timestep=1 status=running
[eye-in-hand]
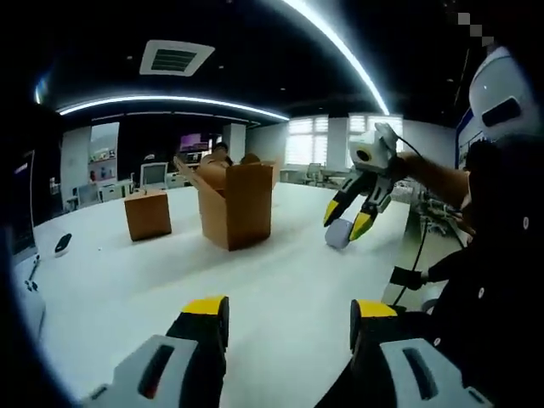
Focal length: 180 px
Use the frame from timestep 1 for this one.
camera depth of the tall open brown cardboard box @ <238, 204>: 25.6 cm.
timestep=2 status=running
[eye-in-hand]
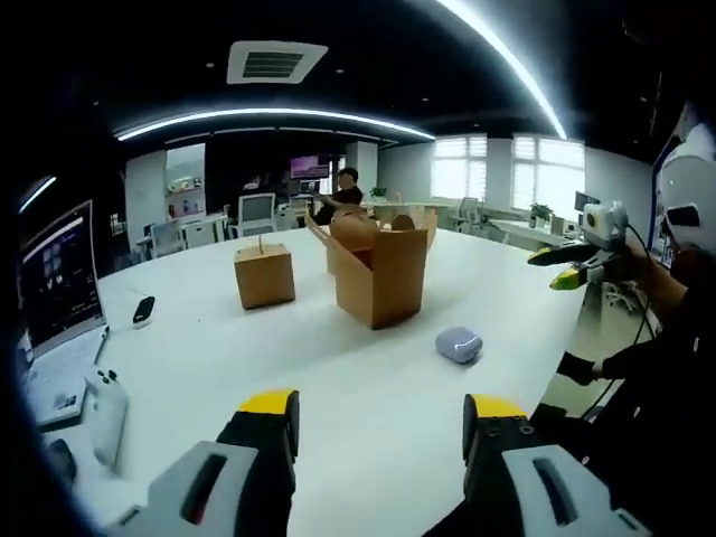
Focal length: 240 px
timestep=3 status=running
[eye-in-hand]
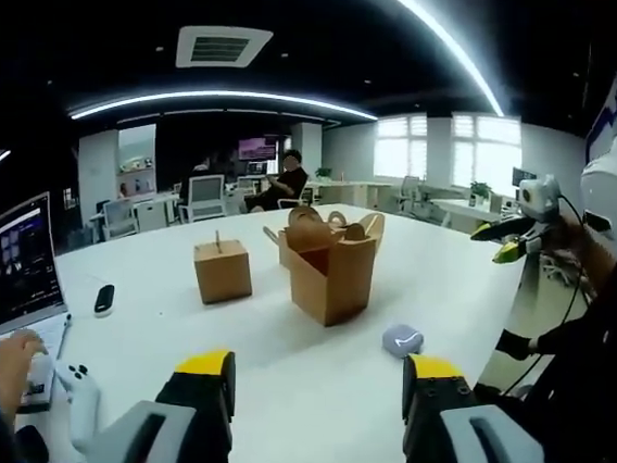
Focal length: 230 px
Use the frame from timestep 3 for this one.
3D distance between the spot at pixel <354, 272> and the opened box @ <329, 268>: 4.7 cm.
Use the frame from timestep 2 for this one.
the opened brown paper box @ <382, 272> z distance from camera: 28.4 cm.
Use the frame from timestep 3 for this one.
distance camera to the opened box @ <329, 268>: 28.9 cm.
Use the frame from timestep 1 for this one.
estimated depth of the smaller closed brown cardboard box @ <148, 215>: 27.4 cm.
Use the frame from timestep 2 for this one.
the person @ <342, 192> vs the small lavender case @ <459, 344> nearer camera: The small lavender case.
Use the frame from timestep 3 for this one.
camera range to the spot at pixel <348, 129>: 594.3 cm.
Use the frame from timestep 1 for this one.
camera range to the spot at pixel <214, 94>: 315.2 cm.
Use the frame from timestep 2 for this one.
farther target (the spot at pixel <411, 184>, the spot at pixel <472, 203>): The spot at pixel <411, 184>.
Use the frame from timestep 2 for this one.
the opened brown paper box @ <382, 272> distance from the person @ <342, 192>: 261.1 cm.
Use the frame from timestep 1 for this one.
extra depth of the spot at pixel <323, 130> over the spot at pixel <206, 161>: 436.4 cm.
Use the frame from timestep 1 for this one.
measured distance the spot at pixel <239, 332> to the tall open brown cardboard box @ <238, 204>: 17.7 cm.
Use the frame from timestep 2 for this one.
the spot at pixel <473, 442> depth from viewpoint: 7.4 cm.
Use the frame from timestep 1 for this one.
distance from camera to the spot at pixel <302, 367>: 9.7 cm.
